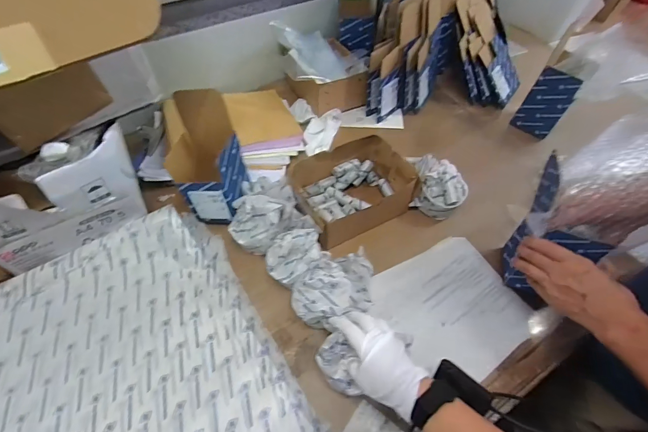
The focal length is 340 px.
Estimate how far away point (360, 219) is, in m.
0.64
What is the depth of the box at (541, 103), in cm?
78.9
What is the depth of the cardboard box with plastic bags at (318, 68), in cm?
87.4
